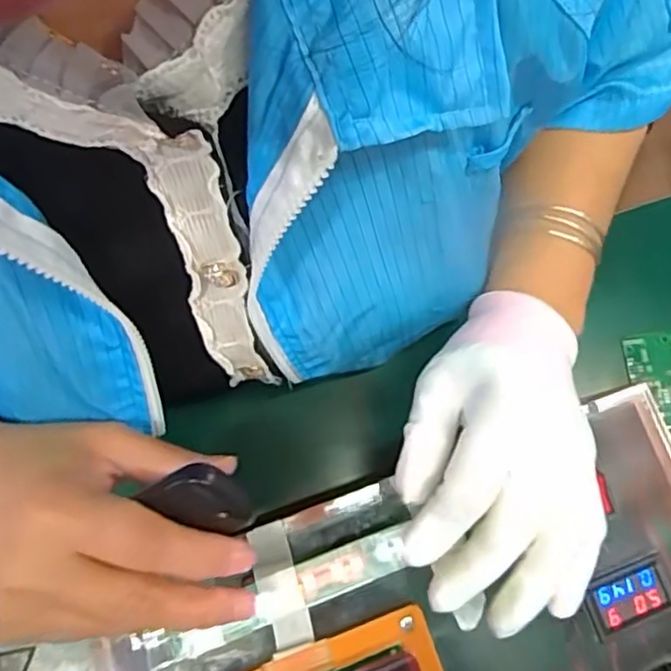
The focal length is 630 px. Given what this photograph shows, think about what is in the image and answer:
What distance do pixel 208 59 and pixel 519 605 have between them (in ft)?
0.79

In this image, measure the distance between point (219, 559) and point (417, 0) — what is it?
0.688 ft

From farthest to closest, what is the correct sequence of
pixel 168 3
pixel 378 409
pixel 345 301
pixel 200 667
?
pixel 378 409 → pixel 200 667 → pixel 345 301 → pixel 168 3

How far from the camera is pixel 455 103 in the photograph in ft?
0.67

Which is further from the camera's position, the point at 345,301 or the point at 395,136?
the point at 345,301

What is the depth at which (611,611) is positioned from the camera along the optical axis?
1.037ft

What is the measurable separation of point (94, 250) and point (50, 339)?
44 millimetres

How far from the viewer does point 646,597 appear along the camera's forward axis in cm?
31.6

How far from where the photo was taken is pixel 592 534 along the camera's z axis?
0.922 ft

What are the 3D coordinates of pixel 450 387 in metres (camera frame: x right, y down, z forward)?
(0.054, 0.024, 0.290)

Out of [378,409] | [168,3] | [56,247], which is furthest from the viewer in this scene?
[378,409]

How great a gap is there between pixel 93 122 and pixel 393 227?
11.6cm

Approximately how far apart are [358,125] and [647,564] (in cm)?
27.0

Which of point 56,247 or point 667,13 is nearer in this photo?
point 56,247

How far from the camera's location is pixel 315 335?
0.30 meters

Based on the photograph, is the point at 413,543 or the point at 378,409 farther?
the point at 378,409

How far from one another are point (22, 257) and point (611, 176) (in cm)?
30.3

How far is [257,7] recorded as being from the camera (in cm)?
18.1

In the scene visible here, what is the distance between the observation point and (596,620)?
31.5cm

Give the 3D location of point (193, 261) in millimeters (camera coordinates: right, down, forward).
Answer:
(-55, -30, 253)

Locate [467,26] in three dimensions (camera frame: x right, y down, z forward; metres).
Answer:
(0.042, -0.097, 0.191)

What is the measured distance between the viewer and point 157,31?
0.18 m

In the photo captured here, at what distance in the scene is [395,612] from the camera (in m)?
0.31
